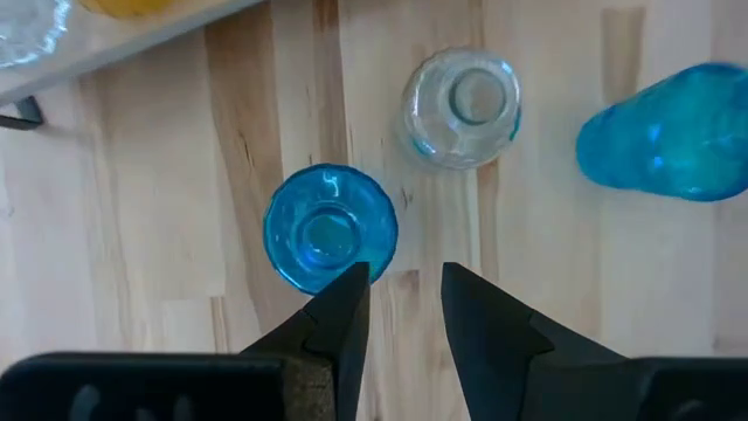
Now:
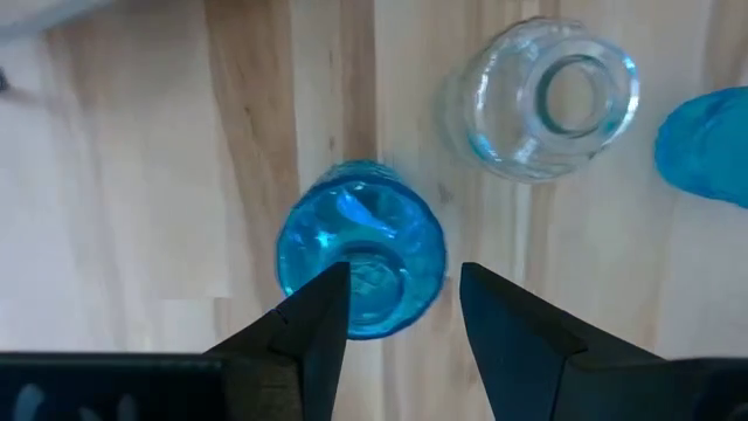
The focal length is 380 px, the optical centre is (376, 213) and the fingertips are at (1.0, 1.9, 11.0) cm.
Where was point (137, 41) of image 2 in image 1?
[152, 85]
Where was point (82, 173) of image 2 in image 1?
[101, 192]
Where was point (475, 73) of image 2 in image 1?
[410, 89]
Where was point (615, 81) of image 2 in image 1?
[501, 82]
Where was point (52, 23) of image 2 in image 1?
[82, 72]
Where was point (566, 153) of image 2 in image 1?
[479, 138]
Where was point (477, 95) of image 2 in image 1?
[412, 105]
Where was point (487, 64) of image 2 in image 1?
[418, 82]
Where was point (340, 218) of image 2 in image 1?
[311, 197]
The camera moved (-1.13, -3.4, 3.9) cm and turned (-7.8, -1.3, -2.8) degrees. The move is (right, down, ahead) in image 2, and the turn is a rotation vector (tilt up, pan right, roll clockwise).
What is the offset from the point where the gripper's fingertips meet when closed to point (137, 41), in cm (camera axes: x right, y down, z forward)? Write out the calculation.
Match in image 1: (152, 85)
Lens distortion: small
With the camera's turn undone = (152, 85) rotated by (7.8, 1.3, 2.8) degrees = (159, 15)
Disparity in y = 15 - 41 = -26 px
Pixels from centre = 15 - 213 = -198 px
Depth = (focal length * move down - pixels from centre * move ahead) / disparity = (380 * (-3.4) - (-198) * 3.9) / (-26) = (-1292 - (-772.2)) / (-26) = -519.8 / (-26) = 20.0 cm
Right of the camera: about -12.8 cm
Down from the camera: about -9.2 cm
From the fingertips = (right, down, depth) - fingertips = (-12.8, -9.2, 20.0) - (1.0, 1.9, 11.0) = (-13.8, -11.1, 9.0) cm
Would the fingertips close on that exact spot? no
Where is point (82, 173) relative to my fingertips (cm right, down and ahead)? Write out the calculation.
Match in image 1: (101, 192)
Lens distortion: small
With the camera's turn undone = (101, 192) rotated by (7.8, 1.3, 2.8) degrees = (111, 127)
Disparity in y = 127 - 173 = -46 px
Pixels from centre = 127 - 213 = -86 px
Depth = (focal length * move down - pixels from centre * move ahead) / disparity = (380 * (-3.4) - (-86) * 3.9) / (-46) = (-1292 - (-335.4)) / (-46) = -956.6 / (-46) = 20.8 cm
Right of the camera: about -16.3 cm
Down from the camera: about -2.2 cm
From the fingertips = (right, down, depth) - fingertips = (-16.3, -2.2, 20.8) - (1.0, 1.9, 11.0) = (-17.3, -4.1, 9.8) cm
Would the fingertips close on that exact spot? no
